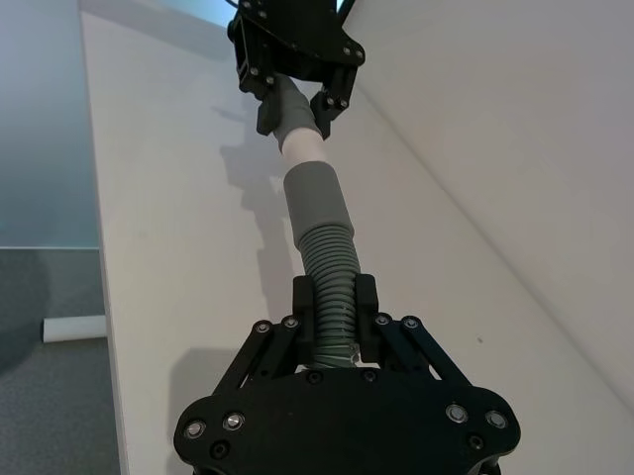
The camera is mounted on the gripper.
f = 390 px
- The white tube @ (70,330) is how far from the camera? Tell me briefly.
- The camera is separated from the white tube @ (70,330) by 0.953 m.
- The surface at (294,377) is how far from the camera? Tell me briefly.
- The camera is separated from the surface at (294,377) by 0.120 m.
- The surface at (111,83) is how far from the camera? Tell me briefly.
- The camera is separated from the surface at (111,83) by 0.404 m.
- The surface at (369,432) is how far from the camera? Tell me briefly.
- The camera is separated from the surface at (369,432) by 0.101 m.
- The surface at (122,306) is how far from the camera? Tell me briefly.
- The camera is separated from the surface at (122,306) by 0.235 m.
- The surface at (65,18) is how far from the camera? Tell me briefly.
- The camera is separated from the surface at (65,18) by 0.682 m.
